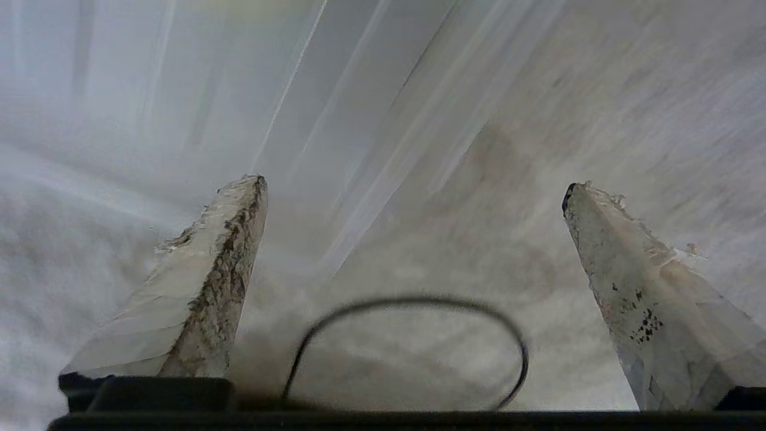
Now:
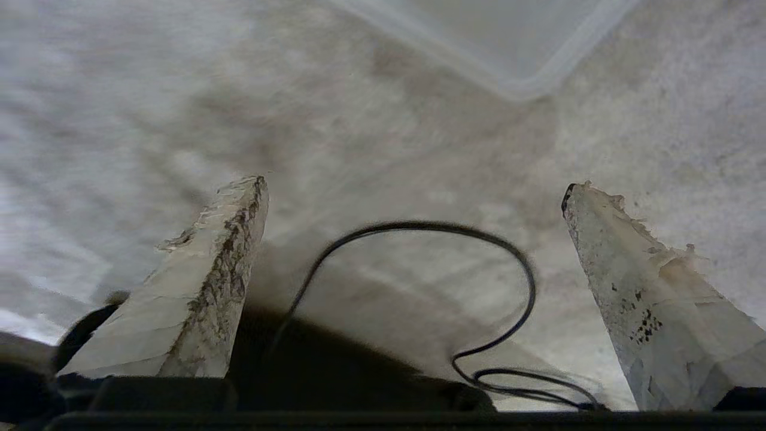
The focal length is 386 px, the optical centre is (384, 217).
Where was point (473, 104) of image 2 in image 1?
[419, 188]
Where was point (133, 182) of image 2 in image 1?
[108, 291]
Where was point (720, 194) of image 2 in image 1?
[685, 242]
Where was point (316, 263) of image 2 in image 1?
[302, 346]
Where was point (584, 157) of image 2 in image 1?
[540, 223]
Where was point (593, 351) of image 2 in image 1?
[604, 402]
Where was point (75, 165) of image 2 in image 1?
[50, 282]
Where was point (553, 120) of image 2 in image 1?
[500, 193]
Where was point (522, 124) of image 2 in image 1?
[471, 200]
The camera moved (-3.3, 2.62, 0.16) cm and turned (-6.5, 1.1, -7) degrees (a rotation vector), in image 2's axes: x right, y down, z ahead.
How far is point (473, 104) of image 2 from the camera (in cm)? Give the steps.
Same point in image 1: (419, 188)
Lens distortion: small
Corrected for the turn = (419, 188) rotated by (6.5, -1.1, 7) degrees = (418, 148)
Disparity in x = 418 − 473 = -55 px
Pixels from centre = 418 − 384 = 34 px
Depth = (focal length × move right − pixels from centre × move ahead) ÷ disparity = (386 × (-3.3) − 34 × 0.16) ÷ (-55) = (-1273.8 − 5.44) ÷ (-55) = -1279.24 ÷ (-55) = 23.3 cm
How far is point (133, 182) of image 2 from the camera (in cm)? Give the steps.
Same point in image 1: (108, 291)
Lens distortion: small
Corrected for the turn = (108, 291) rotated by (6.5, -1.1, 7) degrees = (95, 213)
Disparity in x = 95 − 133 = -38 px
Pixels from centre = 95 − 384 = -289 px
Depth = (focal length × move right − pixels from centre × move ahead) ÷ disparity = (386 × (-3.3) − (-289) × 0.16) ÷ (-38) = (-1273.8 − (-46.24)) ÷ (-38) = -1227.56 ÷ (-38) = 32.3 cm
